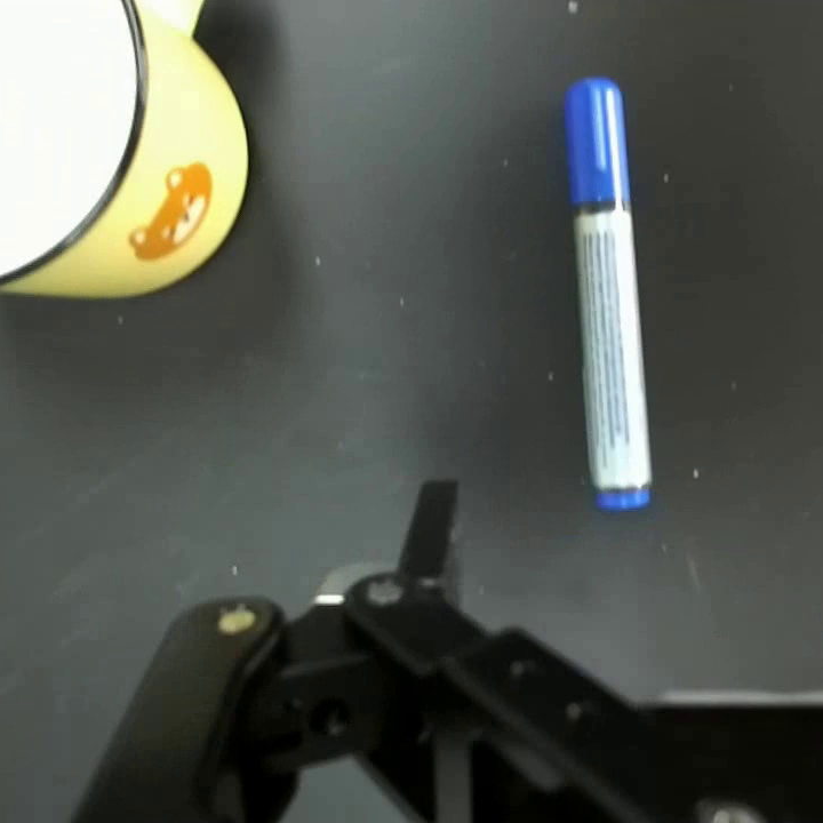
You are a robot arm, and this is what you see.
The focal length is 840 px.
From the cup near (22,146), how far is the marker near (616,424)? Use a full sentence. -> The distance separating the cup near (22,146) and the marker near (616,424) is roughly 16.5 centimetres.
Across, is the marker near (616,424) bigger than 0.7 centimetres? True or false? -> true
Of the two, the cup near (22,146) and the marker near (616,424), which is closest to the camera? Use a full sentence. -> Of the two, the cup near (22,146) and the marker near (616,424), the one nearest the camera is the cup.
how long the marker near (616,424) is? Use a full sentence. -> The actual length of the marker near (616,424) is close to 13.0 centimetres.
